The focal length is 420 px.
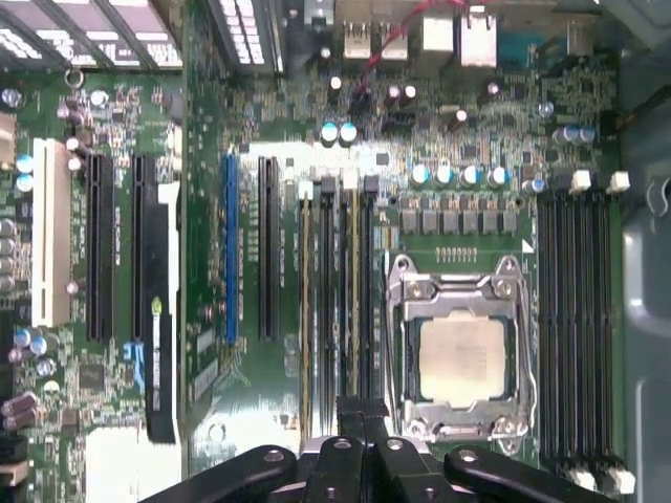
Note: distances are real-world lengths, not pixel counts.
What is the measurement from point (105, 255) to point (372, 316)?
134mm

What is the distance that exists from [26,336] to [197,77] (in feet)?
0.481

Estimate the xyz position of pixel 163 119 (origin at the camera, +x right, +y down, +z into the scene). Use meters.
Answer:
(-0.085, -0.069, 0.207)

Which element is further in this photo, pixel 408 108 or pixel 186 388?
pixel 408 108

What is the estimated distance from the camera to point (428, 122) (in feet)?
0.703

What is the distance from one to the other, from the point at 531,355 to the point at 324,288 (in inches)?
4.44

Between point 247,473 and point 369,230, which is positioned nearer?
point 247,473

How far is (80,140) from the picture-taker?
20.1 cm

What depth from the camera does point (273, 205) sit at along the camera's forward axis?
20.3 cm

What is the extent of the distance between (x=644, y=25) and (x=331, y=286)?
0.172 m

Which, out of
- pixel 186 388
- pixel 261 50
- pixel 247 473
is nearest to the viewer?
pixel 247 473

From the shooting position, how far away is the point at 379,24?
193 millimetres

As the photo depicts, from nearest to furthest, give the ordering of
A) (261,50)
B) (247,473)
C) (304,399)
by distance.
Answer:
(247,473) < (261,50) < (304,399)

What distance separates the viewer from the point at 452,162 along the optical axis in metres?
0.215

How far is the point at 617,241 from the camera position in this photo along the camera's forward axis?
21.9 cm

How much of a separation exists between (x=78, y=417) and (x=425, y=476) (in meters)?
0.183

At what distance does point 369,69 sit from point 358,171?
0.157 ft

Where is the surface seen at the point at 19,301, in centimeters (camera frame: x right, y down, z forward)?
(-15.0, 2.1, 19.6)

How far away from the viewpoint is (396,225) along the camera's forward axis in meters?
0.212

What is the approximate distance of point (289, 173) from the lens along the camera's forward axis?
20.9 cm

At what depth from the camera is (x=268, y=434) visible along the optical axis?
206mm

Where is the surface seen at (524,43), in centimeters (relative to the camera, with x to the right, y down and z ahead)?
(9.7, -10.9, 20.8)

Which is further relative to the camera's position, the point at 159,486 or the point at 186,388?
the point at 159,486
